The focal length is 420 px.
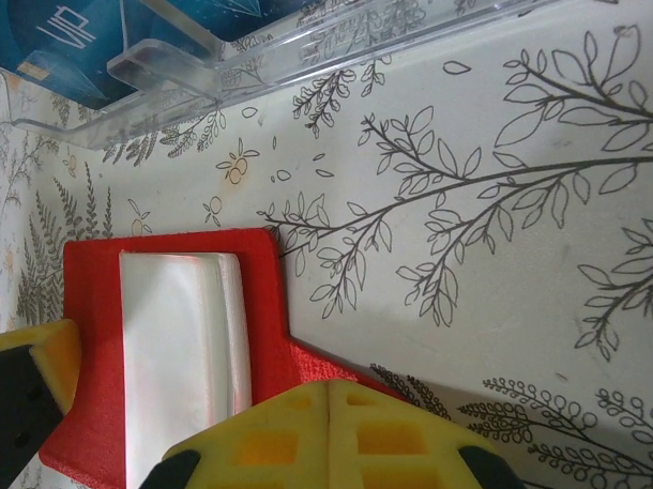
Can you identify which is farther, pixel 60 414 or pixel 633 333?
pixel 60 414

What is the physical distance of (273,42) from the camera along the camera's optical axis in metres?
0.110

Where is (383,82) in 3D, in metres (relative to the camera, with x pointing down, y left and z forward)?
(-0.035, -0.013, 0.091)

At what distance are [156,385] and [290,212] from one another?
79 millimetres

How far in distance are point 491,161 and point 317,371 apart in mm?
63

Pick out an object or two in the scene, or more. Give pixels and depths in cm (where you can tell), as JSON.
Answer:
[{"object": "clear acrylic tiered rack", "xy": [331, 46]}, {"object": "flat red folding card holder", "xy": [90, 308], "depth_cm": 18.5}]

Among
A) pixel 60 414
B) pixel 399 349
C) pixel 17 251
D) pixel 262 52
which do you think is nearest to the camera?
pixel 399 349

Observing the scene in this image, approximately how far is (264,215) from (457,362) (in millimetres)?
63

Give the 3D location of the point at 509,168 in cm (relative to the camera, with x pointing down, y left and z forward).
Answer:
(-1.4, -3.3, 7.5)

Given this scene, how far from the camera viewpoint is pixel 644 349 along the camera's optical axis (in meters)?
0.063

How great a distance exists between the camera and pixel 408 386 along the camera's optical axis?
8.9cm

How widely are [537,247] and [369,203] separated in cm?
3.6

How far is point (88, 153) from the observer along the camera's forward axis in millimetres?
192

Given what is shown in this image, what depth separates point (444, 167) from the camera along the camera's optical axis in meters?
0.083

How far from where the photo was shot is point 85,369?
0.618 ft

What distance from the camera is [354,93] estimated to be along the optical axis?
0.096 m

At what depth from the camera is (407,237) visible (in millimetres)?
89

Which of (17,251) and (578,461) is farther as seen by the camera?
(17,251)
